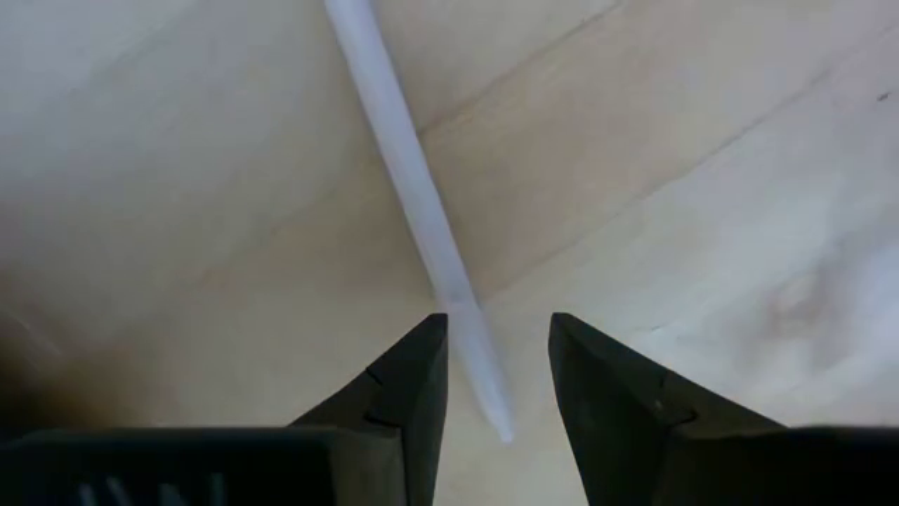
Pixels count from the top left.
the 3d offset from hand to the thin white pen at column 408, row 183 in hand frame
The hand-frame displacement from the fingertips to the thin white pen at column 408, row 183 is 0.021 m to the left, 0.034 m up and 0.016 m forward.
